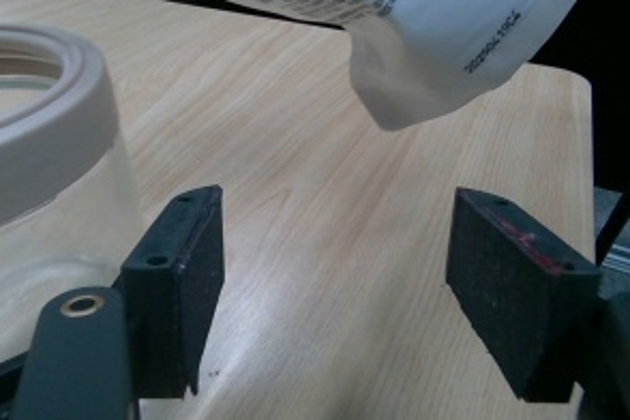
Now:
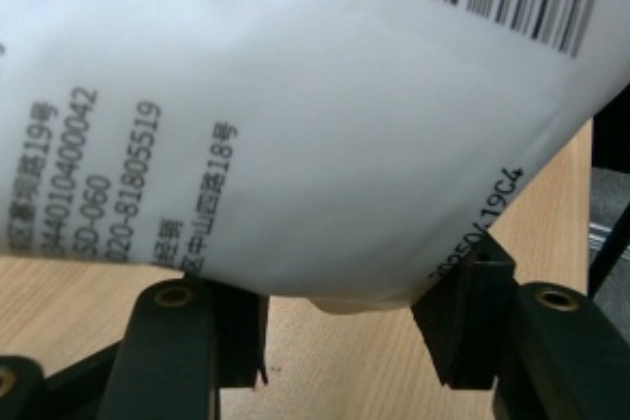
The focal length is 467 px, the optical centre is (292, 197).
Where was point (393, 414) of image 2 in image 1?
[443, 292]
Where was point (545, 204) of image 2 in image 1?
[556, 155]
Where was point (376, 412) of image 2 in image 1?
[429, 290]
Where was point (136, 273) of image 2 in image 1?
hidden
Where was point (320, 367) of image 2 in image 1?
[379, 260]
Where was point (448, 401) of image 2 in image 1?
hidden
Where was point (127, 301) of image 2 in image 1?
hidden
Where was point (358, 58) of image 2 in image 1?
out of view
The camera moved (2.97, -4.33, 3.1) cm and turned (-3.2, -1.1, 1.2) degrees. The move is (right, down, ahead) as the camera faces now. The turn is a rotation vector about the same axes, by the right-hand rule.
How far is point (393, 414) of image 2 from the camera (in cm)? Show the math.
Match in image 1: (443, 292)
Lens distortion: small
Corrected for the turn = (443, 292) rotated by (3.2, 1.1, -1.2) degrees = (453, 262)
Shift in y = 262 - 414 = -152 px
Pixels from centre = 262 - 197 = 65 px
Depth = (focal length × move down - pixels from centre × move ahead) / shift = (467 × (-4.33) - 65 × 3.1) / (-152) = (-2022.11 - 201.5) / (-152) = -2223.61 / (-152) = 14.6 cm
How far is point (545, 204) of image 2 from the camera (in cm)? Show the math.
Match in image 1: (556, 155)
Lens distortion: small
Corrected for the turn = (556, 155) rotated by (3.2, 1.1, -1.2) degrees = (569, 122)
Shift in y = 122 - 204 = -82 px
Pixels from centre = 122 - 197 = -75 px
Depth = (focal length × move down - pixels from centre × move ahead) / shift = (467 × (-4.33) - (-75) × 3.1) / (-82) = (-2022.11 - (-232.5)) / (-82) = -1789.61 / (-82) = 21.8 cm
